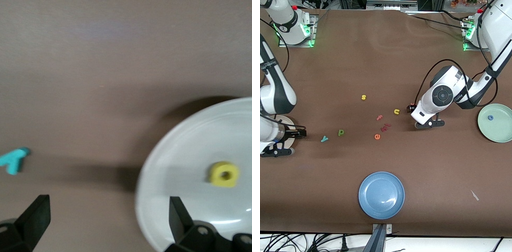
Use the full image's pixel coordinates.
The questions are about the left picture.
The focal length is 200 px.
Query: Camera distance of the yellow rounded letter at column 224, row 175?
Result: approx. 0.207 m
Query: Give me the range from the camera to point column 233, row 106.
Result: approx. 0.175 m
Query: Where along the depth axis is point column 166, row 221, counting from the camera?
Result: approx. 0.221 m
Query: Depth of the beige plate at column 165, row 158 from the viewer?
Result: approx. 0.198 m
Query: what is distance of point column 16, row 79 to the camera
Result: approx. 0.190 m
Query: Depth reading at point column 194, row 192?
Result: approx. 0.215 m
